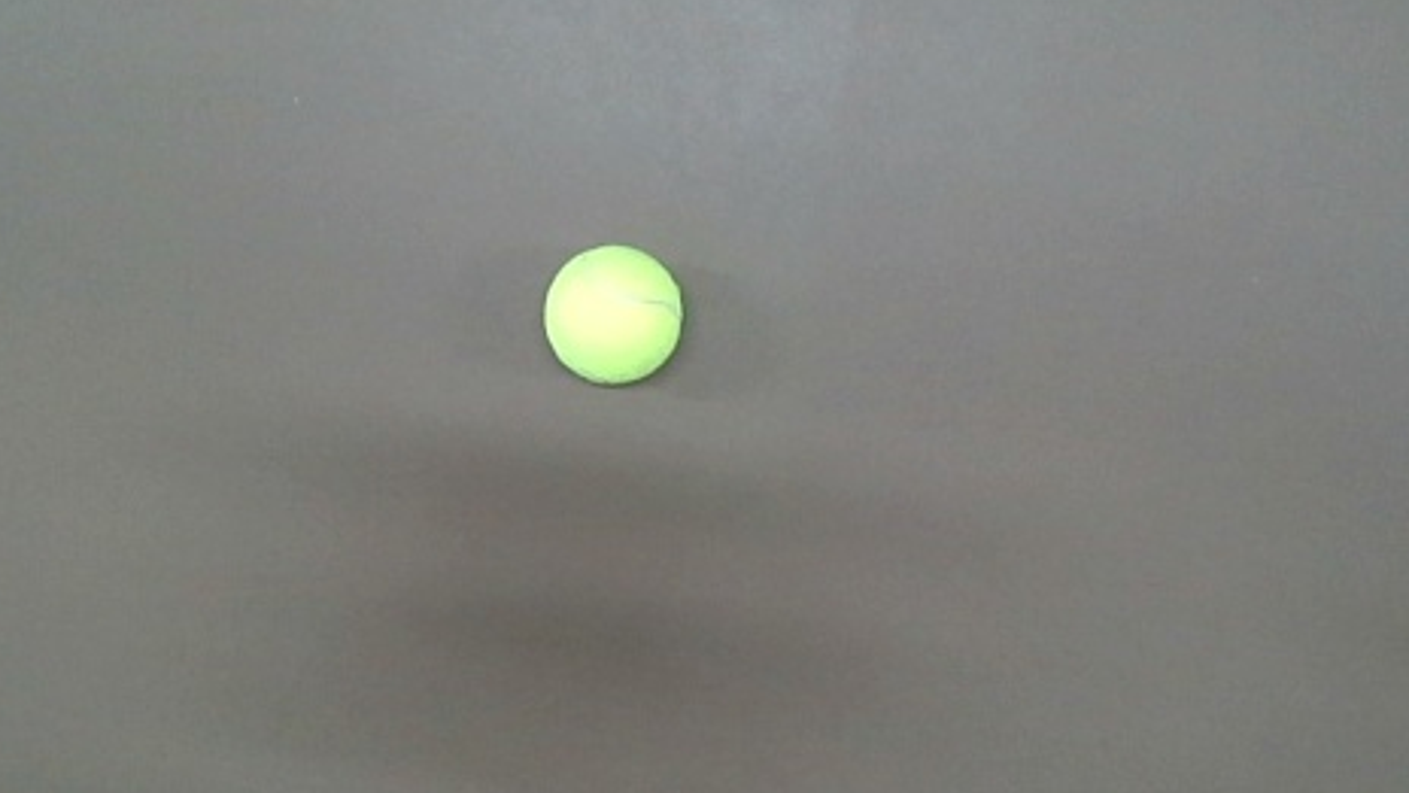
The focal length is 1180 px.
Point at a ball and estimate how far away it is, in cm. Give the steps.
Pixel: (614, 314)
Endpoints: (614, 244), (614, 387)
Size in the image = 387 − 244 = 143 px
Real size ≈ 6.8 cm
Distance from the camera = focal length × real size / size in the image = 1180 × 6.8 / 143 = 56.1 cm
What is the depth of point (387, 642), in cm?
63.0
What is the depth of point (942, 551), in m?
0.618
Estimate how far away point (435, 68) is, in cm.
58.7
